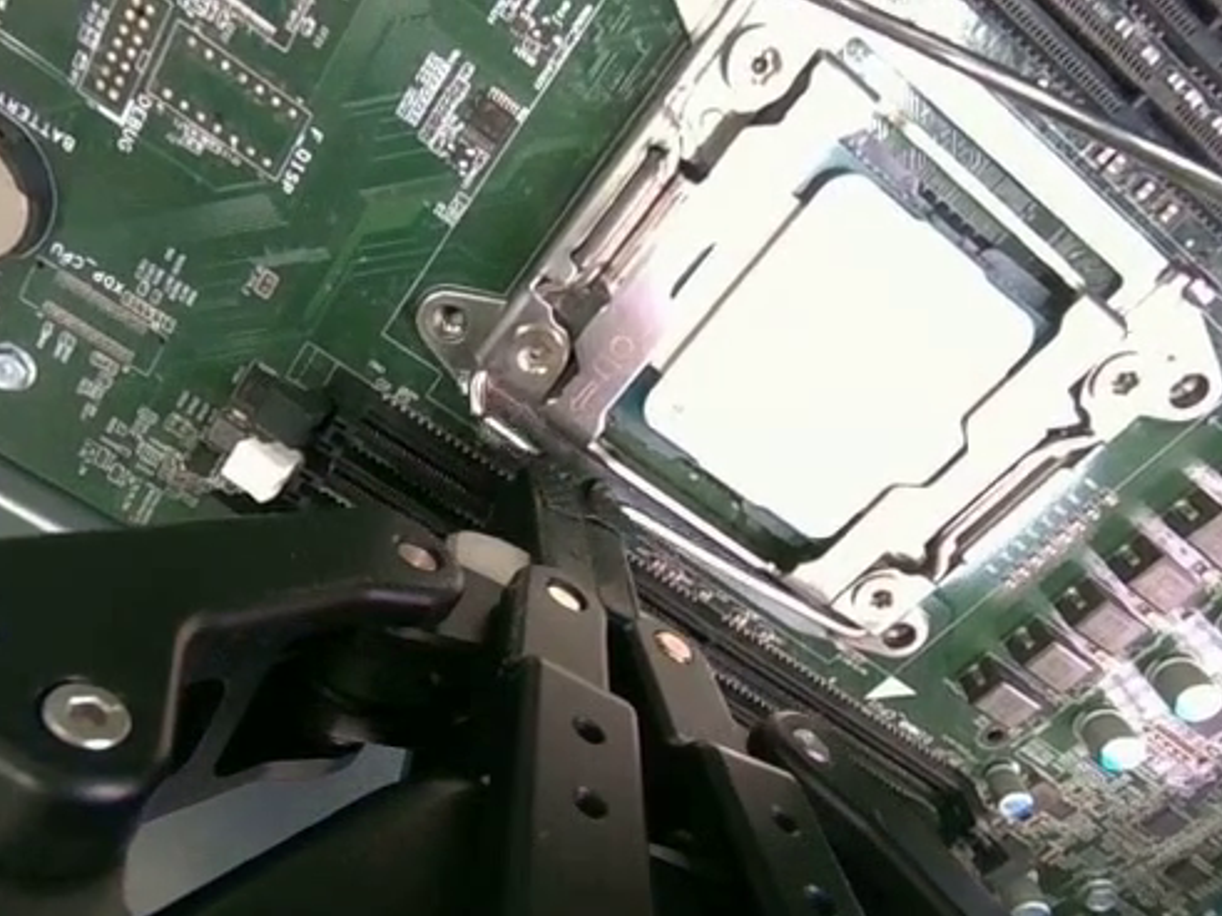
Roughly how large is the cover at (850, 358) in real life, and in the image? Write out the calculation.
Actual size ≈ 4.4 cm
Endpoints: (740, 495), (947, 240)
Apparent size = √((947 − 740)² + (495 − 240)²) = 328 px
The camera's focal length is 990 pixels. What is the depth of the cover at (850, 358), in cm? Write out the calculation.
Depth = focal length × actual size ÷ apparent size = 990 × 4.4 ÷ 328 = 13.3 cm
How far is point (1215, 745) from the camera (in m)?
0.18
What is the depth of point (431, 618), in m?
0.11
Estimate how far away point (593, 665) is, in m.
0.11
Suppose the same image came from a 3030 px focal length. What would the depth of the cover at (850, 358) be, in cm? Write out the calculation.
Depth = focal length × actual size ÷ apparent size = 3030 × 4.4 ÷ 328 = 40.6 cm
